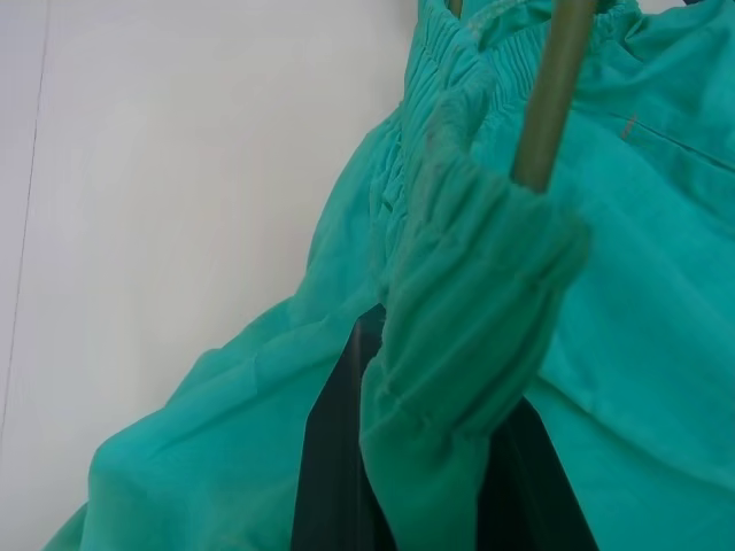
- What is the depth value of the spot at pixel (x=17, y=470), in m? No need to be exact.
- 0.21 m.
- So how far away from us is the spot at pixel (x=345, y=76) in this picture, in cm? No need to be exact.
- 24 cm.
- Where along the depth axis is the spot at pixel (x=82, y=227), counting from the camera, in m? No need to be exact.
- 0.25 m.
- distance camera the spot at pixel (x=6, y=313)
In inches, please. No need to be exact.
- 10 in.
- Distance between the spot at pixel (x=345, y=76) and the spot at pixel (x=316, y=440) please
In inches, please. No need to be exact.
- 9 in.
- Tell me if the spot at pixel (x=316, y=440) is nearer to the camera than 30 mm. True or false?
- False.
